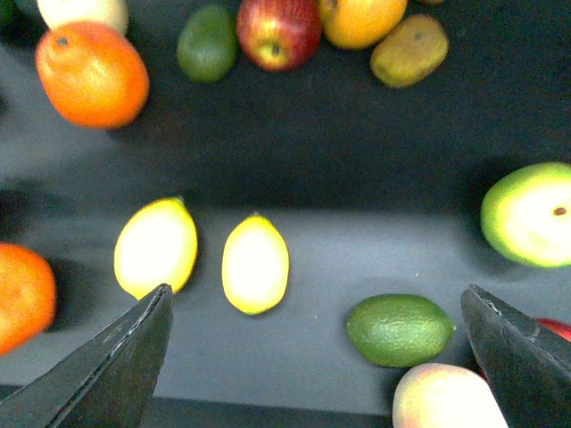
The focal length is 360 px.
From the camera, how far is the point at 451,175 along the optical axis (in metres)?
0.336

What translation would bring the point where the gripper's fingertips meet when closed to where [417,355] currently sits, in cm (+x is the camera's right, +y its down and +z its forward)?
(9.2, 8.2, 16.8)

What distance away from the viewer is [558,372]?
69 millimetres

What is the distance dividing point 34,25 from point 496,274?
0.572 m

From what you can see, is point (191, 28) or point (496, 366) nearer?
point (496, 366)

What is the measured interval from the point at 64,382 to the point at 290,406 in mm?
282

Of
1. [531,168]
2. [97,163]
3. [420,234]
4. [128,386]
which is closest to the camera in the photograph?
[128,386]

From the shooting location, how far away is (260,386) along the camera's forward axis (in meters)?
0.312

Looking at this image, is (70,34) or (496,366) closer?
(496,366)

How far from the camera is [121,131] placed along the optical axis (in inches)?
14.96

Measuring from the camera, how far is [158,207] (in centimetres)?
30.3

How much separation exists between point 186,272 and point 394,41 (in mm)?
287

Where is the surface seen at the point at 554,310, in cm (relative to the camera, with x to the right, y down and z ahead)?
(22.9, 7.9, 30.0)

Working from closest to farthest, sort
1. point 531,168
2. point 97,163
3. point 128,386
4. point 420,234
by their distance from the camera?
point 128,386
point 531,168
point 420,234
point 97,163

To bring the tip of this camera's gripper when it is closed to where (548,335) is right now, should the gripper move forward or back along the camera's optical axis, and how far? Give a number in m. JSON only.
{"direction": "back", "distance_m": 0.024}

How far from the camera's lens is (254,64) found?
0.383 meters

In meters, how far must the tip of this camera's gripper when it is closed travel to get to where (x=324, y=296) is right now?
0.229

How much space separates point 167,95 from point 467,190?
32.1cm

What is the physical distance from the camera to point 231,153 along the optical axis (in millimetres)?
363

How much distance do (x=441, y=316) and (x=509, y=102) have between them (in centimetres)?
22.9

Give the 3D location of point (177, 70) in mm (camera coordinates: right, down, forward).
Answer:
(-120, -162, 390)

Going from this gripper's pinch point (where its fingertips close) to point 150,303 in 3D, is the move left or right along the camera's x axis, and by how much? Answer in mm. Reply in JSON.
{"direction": "left", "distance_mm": 41}

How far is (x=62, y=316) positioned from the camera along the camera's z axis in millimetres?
342

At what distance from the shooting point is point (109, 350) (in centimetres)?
7.1

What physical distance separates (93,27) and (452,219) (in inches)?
14.54

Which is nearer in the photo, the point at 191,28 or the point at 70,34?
the point at 70,34

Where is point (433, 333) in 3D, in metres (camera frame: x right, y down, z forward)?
(0.112, 0.088, 0.267)
